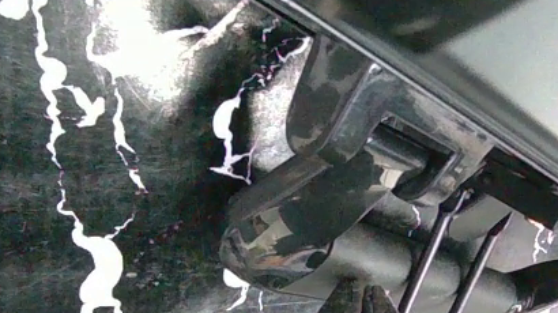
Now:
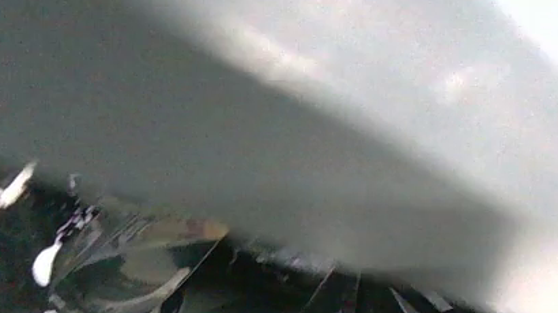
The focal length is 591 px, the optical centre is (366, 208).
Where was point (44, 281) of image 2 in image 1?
[220, 132]
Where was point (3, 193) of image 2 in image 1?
[210, 31]
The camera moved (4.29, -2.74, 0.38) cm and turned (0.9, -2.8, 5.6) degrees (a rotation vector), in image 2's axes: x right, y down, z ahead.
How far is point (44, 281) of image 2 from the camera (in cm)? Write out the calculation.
Same point in image 1: (220, 132)
Lens distortion: small
With the camera's turn undone = (220, 132) rotated by (-0.9, 2.8, -5.6) degrees = (244, 155)
Parallax in x = 244 − 44 = 200 px
Pixels from centre = 244 − 366 = -122 px
Depth = (focal length × move right − pixels from centre × move ahead) / parallax = (591 × 4.29 − (-122) × 0.38) / 200 = (2535.39 − (-46.36)) / 200 = 2581.75 / 200 = 12.9 cm
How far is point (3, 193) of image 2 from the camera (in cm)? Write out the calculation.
Same point in image 1: (210, 31)
Lens distortion: small
With the camera's turn undone = (210, 31) rotated by (-0.9, 2.8, -5.6) degrees = (225, 58)
Parallax in x = 225 − 3 = 222 px
Pixels from centre = 225 − 366 = -141 px
Depth = (focal length × move right − pixels from centre × move ahead) / parallax = (591 × 4.29 − (-141) × 0.38) / 222 = (2535.39 − (-53.58)) / 222 = 2588.97 / 222 = 11.7 cm
